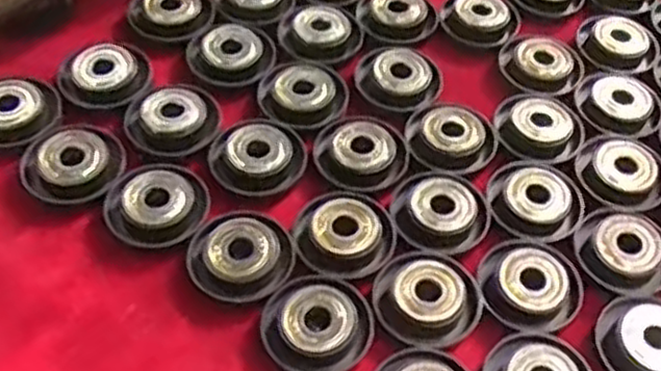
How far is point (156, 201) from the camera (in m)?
0.247
